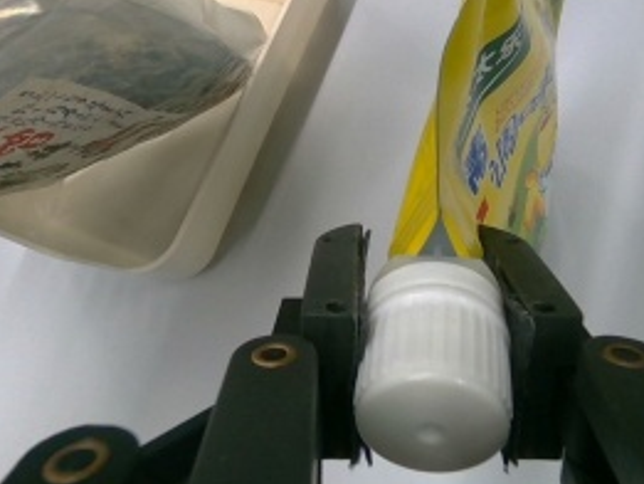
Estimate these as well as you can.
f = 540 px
(1) Would you say the ribbed white plastic cap at pixel [435, 356] is wider than 0.051 meters? True or false?
Solution: false
(2) How long is the ribbed white plastic cap at pixel [435, 356] physically?
Solution: close to 0.032 meters
(3) How far back from the lens is the ribbed white plastic cap at pixel [435, 356]?
Solution: Maybe 0.075 meters.
